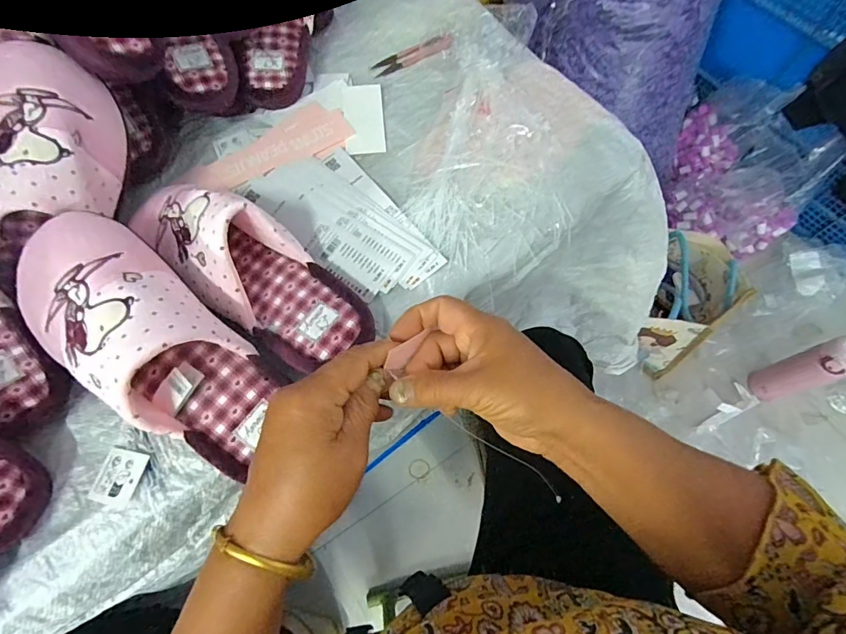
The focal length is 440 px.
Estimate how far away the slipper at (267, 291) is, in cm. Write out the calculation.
Edges: (160, 190), (337, 355)
Real size parallel to the image plane ≈ 20.8 cm
Size in the image = √((337 − 160)² + (355 − 190)²) = 242 px
Depth = focal length × real size ÷ size in the image = 440 × 20.8 ÷ 242 = 37.8 cm
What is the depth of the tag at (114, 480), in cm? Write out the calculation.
Edges: (132, 450), (105, 505)
Real size parallel to the image plane ≈ 4.8 cm
Size in the image = √((132 − 105)² + (505 − 450)²) = 61 px
Depth = focal length × real size ÷ size in the image = 440 × 4.8 ÷ 61 = 34.6 cm
